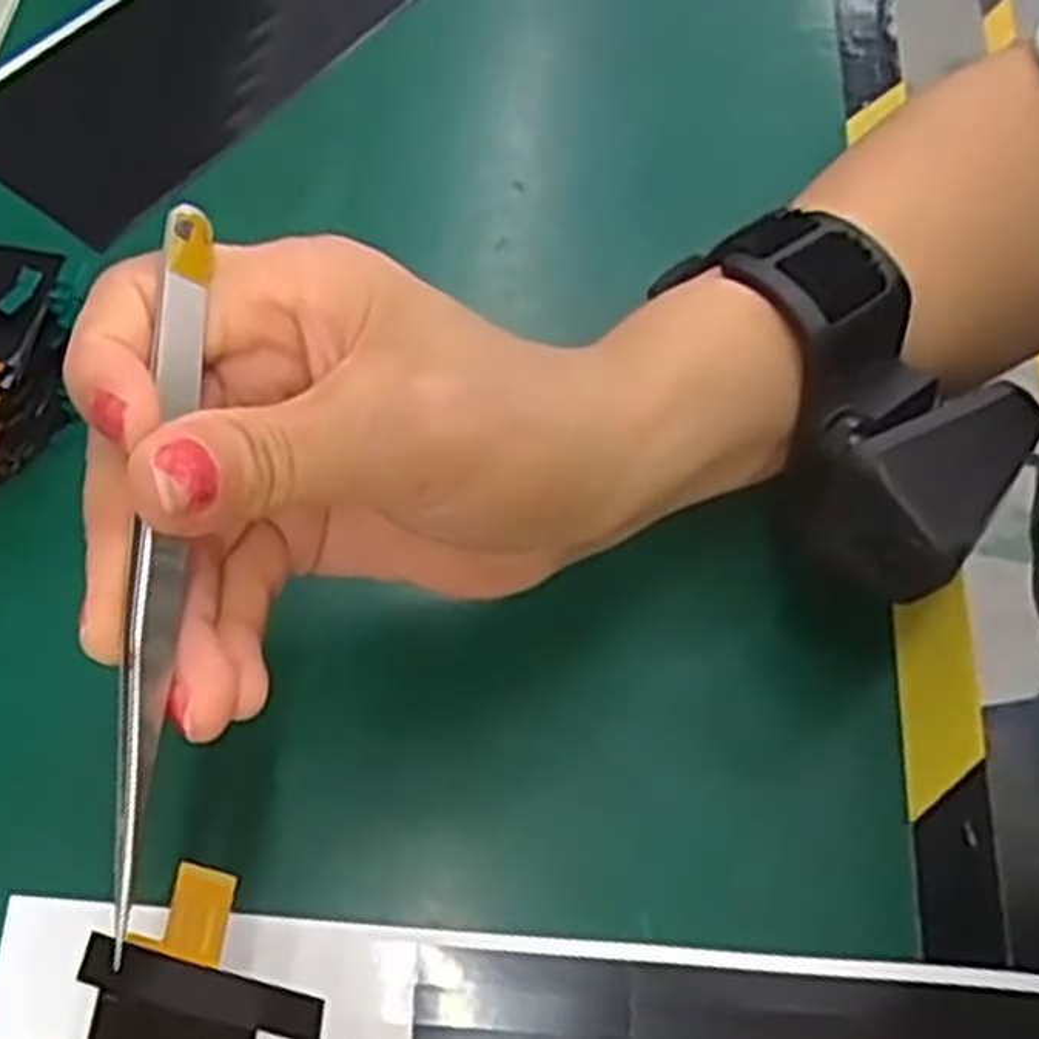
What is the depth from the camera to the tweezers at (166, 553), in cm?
20.9
